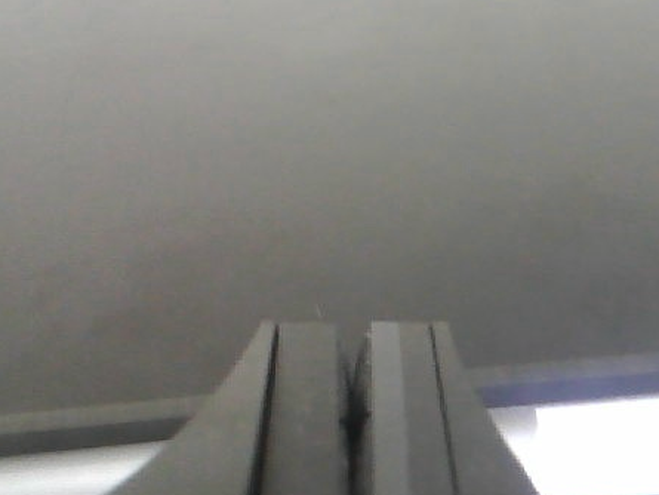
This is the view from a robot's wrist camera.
* **extra camera distance the point at (510, 217) compared to the point at (209, 390) (cm):** 6.3
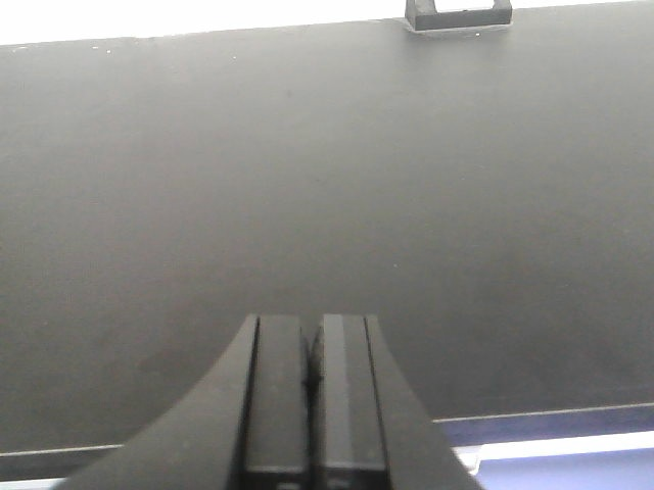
* **extra camera distance the point at (207, 199) compared to the point at (359, 466) (cm):** 35.1
